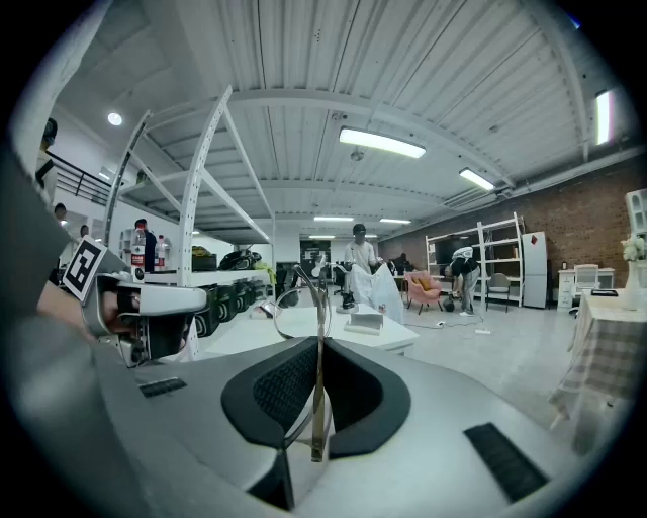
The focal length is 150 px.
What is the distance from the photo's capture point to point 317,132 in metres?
1.780

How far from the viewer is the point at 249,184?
131.0 cm

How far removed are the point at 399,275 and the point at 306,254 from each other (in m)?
3.000

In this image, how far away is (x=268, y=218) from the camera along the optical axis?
2.355 meters

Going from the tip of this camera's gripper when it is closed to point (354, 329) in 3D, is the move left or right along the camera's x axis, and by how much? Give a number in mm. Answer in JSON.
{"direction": "right", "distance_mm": 136}

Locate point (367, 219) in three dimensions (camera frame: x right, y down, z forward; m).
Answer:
(1.447, -1.340, 4.957)

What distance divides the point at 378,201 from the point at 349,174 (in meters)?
1.621

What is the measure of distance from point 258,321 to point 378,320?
62.7 cm

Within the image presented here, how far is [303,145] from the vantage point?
80.23 inches

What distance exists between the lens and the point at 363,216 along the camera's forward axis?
4.954m

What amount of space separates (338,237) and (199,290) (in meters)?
5.209

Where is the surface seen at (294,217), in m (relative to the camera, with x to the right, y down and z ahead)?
(-0.971, -1.350, 4.787)

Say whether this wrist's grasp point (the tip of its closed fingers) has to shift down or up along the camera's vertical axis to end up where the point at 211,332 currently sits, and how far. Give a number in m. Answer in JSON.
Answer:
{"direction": "down", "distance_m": 0.383}

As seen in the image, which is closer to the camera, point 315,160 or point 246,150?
point 246,150

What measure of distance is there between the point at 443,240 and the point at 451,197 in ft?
4.231

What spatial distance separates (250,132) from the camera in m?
1.647

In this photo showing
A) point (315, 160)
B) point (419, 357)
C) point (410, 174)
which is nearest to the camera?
point (419, 357)

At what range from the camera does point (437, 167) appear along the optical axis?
7.681ft

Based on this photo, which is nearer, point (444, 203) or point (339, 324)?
point (339, 324)

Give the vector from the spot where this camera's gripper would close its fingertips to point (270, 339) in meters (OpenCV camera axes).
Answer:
(-0.215, 0.277, 0.455)

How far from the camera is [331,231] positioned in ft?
16.715

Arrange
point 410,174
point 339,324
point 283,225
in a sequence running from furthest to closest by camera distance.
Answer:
point 283,225 → point 410,174 → point 339,324

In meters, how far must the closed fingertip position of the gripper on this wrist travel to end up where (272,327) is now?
0.701

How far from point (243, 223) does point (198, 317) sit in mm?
839

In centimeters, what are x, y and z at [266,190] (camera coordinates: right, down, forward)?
(-137.9, -161.0, 330.6)

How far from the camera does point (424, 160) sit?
2.218 meters

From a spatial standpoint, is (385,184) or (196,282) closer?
(196,282)
